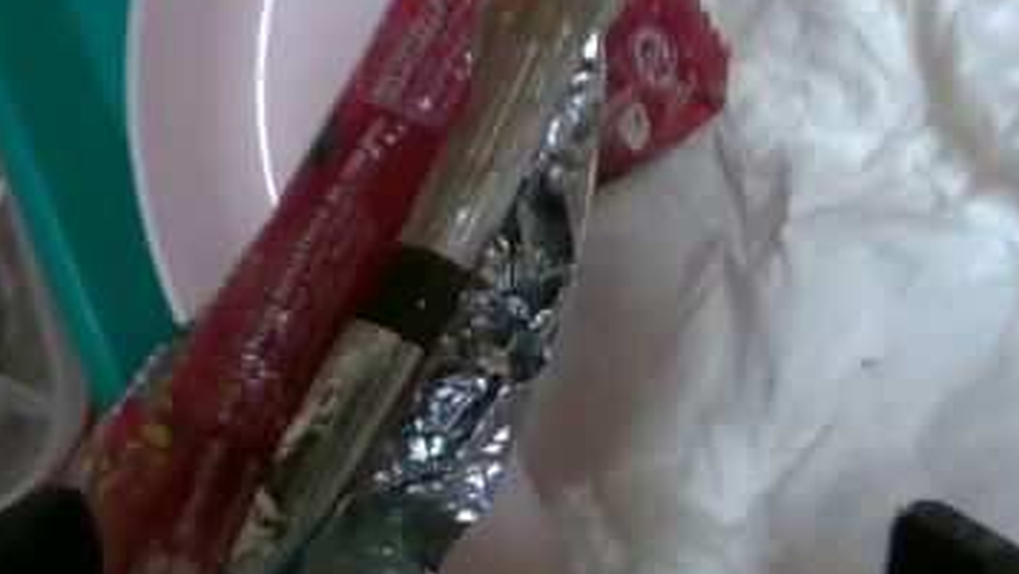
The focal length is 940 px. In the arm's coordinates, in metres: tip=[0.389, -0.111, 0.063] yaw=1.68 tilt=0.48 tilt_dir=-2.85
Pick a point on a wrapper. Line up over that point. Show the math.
Wrapper: pixel (440, 268)
Where the gripper would land: (509, 466)
Error right in the picture ≈ -0.008 m
Error up in the picture ≈ 0.027 m
Picture right, in the arm's axes = (cos(yaw), sin(yaw)) = (cos(1.68), sin(1.68)) = (-0.109, 0.994)
Picture up, in the arm's axes = (-sin(yaw), cos(yaw)) = (-0.994, -0.109)
Move = error right · picture right + error up · picture up = -0.008 · (-0.109, 0.994) + 0.027 · (-0.994, -0.109) = (-0.026, -0.011) m
Target = tip + move = (0.389, -0.111) + (-0.026, -0.011) = (0.363, -0.122) m
Distance to move = √((-0.026)² + (-0.011)²) = 0.028 m
Lined up before moving (within 0.02 m)? 0.028 ≥ 0.02, so no
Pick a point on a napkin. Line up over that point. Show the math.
Napkin: pixel (954, 236)
Where the gripper would land: (509, 466)
Error right in the picture ≈ 0.069 m
Error up in the picture ≈ 0.032 m
Picture right, in the arm's axes = (cos(yaw), sin(yaw)) = (cos(1.68), sin(1.68)) = (-0.109, 0.994)
Picture up, in the arm's axes = (-sin(yaw), cos(yaw)) = (-0.994, -0.109)
Move = error right · picture right + error up · picture up = 0.069 · (-0.109, 0.994) + 0.032 · (-0.994, -0.109) = (-0.039, 0.065) m
Target = tip + move = (0.389, -0.111) + (-0.039, 0.065) = (0.350, -0.046) m
Distance to move = √((-0.039)² + 0.065²) = 0.076 m
Lined up before moving (within 0.02 m)? 0.076 ≥ 0.02, so no
